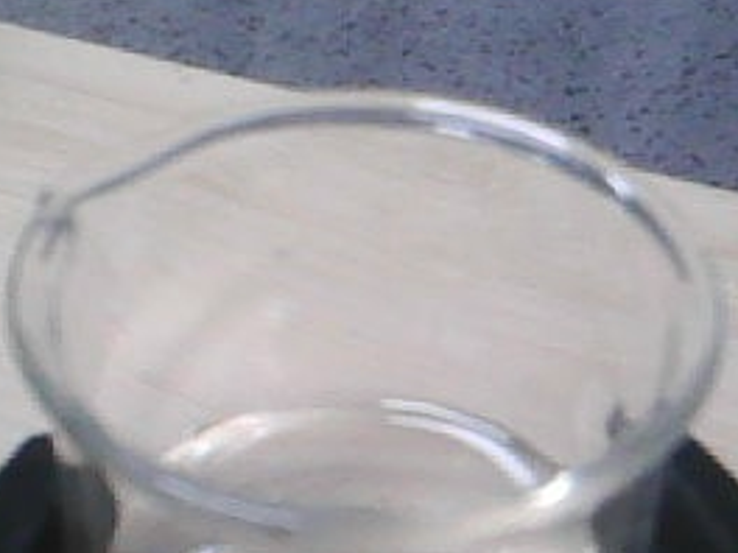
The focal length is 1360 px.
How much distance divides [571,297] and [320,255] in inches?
1.45

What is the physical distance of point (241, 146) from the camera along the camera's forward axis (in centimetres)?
22.9

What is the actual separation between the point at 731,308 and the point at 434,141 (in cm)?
6.2

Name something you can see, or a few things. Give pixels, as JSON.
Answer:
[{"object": "clear glass beaker", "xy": [370, 439]}]

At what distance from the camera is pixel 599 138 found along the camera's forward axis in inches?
10.21

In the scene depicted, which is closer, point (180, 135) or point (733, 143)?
point (180, 135)

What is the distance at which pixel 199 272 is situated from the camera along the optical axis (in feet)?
0.646

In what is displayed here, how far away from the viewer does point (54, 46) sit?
254 millimetres

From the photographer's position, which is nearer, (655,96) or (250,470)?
(250,470)

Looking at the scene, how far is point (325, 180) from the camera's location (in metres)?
0.219

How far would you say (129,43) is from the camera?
29.4 cm

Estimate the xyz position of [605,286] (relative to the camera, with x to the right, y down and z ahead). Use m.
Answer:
(0.034, 0.001, 0.196)

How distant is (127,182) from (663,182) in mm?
86

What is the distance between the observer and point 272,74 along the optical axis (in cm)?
28.2

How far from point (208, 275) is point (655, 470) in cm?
10.2

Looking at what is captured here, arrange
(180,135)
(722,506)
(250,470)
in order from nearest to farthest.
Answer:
(722,506) → (250,470) → (180,135)

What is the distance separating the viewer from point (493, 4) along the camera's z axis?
0.309 metres

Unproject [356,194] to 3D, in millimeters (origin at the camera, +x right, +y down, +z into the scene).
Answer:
(-2, -13, 216)
